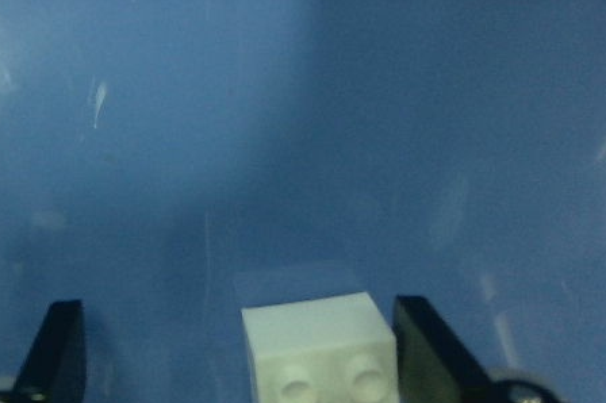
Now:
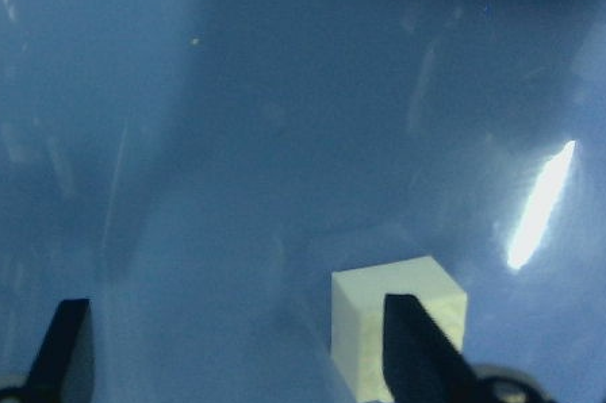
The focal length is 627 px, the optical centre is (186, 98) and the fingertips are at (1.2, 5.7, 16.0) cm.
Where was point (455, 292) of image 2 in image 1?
[380, 335]
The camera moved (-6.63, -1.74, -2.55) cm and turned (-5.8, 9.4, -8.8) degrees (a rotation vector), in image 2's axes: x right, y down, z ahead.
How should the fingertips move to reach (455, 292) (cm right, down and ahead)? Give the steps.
Same point in image 1: (380, 335)
Lens distortion: small
With the camera's turn undone = (380, 335) rotated by (5.8, -9.4, 8.8) degrees = (237, 276)
Shift in x = 237 − 455 = -218 px
Pixels from centre = 237 − 186 = 51 px
Depth = (focal length × move right − pixels from centre × move ahead) ÷ shift = (627 × (-6.63) − 51 × (-2.55)) ÷ (-218) = (-4157.01 − (-130.05)) ÷ (-218) = -4026.96 ÷ (-218) = 18.5 cm
Right of the camera = (x − centre x) × depth ÷ focal length = (455 − 186) × 18.5 ÷ 627 = 7.9 cm
Down from the camera = (y − centre y) × depth ÷ focal length = (292 − 98) × 18.5 ÷ 627 = 5.7 cm
From the fingertips = (right, down, depth) − fingertips = (7.9, 5.7, 18.5) − (1.2, 5.7, 16.0) = (6.7, 0.0, 2.5) cm
Is that point where the fingertips would close? no
